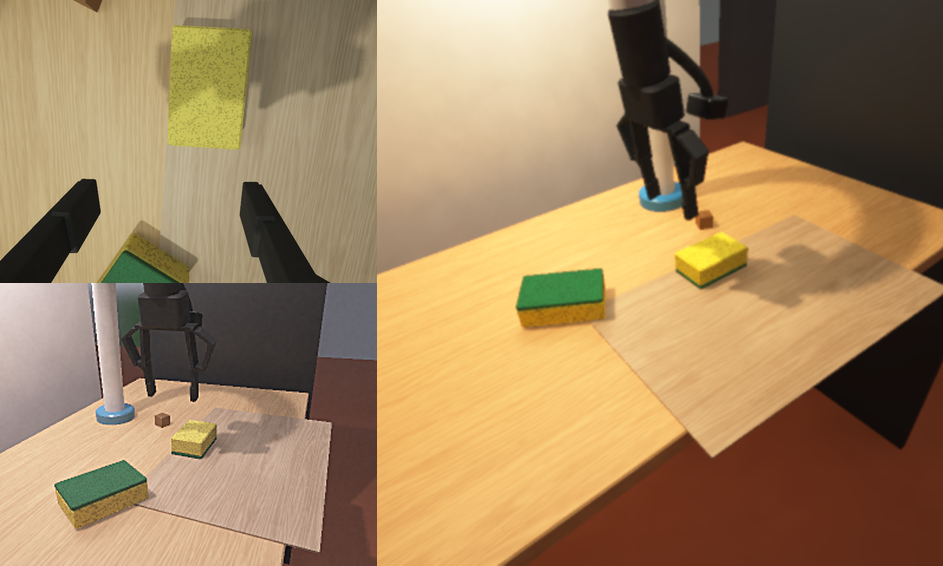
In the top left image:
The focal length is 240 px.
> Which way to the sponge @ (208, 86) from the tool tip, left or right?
Right, judging by the image.
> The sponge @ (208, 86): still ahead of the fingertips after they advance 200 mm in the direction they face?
no
